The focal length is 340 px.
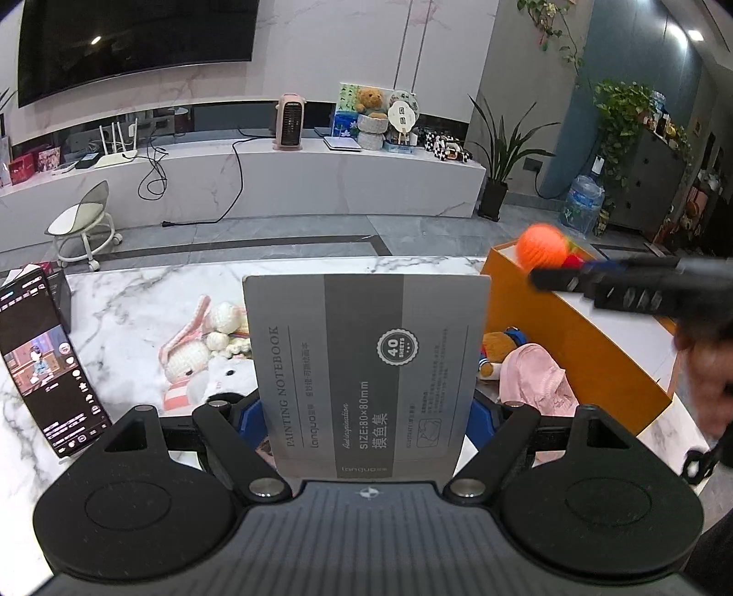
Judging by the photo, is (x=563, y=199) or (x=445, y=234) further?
(x=563, y=199)

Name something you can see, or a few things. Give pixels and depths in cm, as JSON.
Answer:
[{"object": "knit bunny", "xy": [193, 349], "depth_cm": 29.2}, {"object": "small bear", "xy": [497, 351], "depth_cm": 35.5}, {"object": "notebook", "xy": [367, 376], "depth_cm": 11.0}, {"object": "marble table", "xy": [138, 294], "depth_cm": 40.6}]

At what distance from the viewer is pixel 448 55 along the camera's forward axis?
1.381 metres

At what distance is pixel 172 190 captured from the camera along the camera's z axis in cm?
121.1

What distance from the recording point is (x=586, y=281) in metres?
0.160

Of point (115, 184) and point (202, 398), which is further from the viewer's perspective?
point (115, 184)

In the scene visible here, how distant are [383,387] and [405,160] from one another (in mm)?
1546

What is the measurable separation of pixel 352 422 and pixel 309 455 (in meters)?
0.023

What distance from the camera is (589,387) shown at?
0.334m

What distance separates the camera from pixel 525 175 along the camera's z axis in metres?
2.064

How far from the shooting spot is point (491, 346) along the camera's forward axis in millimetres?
358

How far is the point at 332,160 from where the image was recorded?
1.382 meters

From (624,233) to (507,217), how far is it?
153.2 cm

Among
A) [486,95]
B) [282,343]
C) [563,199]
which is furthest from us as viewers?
[563,199]

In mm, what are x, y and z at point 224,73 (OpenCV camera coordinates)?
(-640, -1038, 1167)

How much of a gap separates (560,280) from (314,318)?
0.510 ft

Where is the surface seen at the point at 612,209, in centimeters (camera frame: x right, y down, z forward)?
(185.9, -73.3, 204.0)

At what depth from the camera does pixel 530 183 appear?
211.6 centimetres
